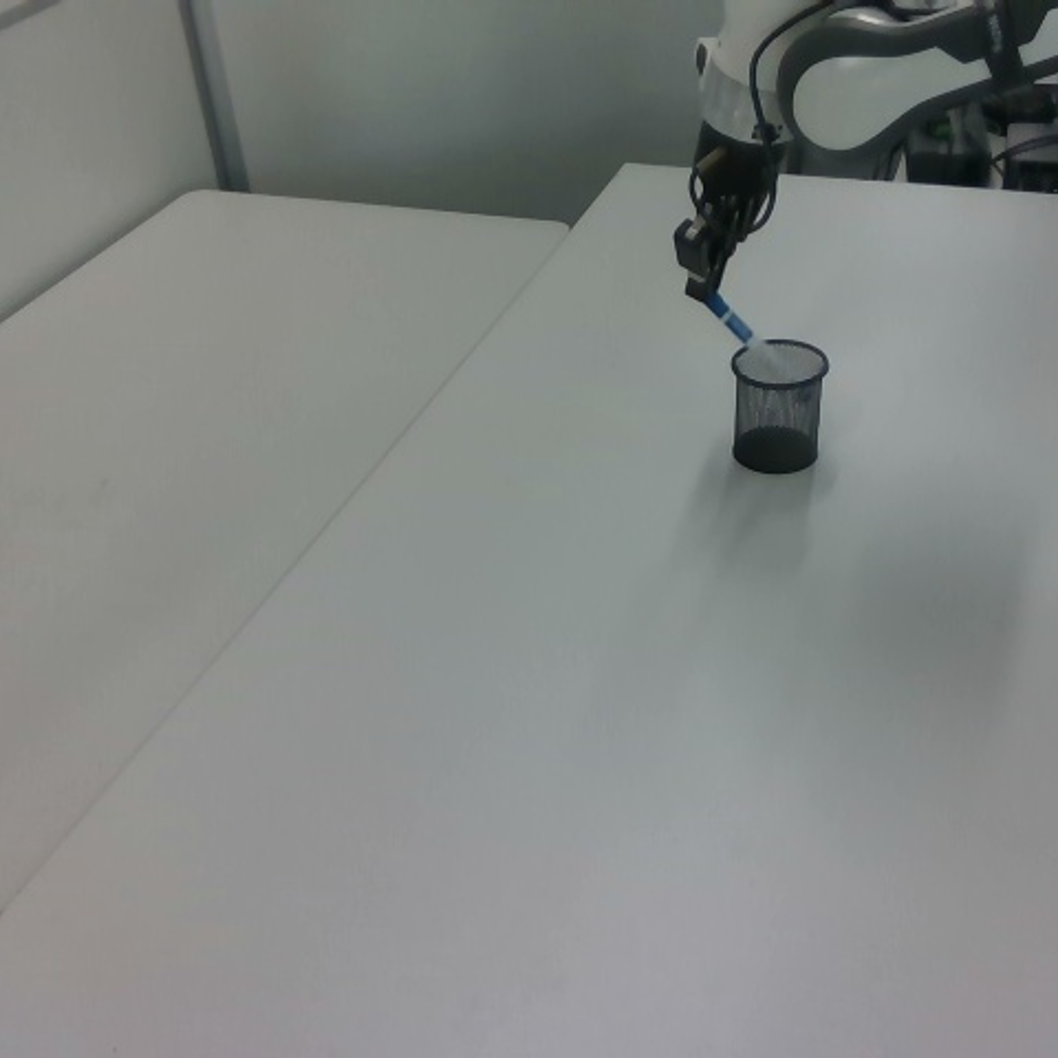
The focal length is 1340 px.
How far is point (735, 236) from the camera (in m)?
1.217
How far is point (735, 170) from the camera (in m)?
1.123
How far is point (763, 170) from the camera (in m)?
1.124
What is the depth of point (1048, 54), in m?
0.885
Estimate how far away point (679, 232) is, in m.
1.156
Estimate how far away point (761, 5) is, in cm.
101.4
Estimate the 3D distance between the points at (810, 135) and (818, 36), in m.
0.067
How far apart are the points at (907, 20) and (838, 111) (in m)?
0.089
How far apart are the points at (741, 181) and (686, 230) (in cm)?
6.1
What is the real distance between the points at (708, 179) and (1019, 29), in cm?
31.3
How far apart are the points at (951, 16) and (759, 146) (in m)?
0.236
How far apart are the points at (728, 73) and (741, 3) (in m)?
0.057
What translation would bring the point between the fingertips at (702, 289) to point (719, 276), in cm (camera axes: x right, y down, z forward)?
1.6, -1.1, -0.7
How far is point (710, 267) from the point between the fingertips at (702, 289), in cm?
5.3
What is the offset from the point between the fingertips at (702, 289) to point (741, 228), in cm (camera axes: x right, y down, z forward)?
2.9, -4.6, -5.4
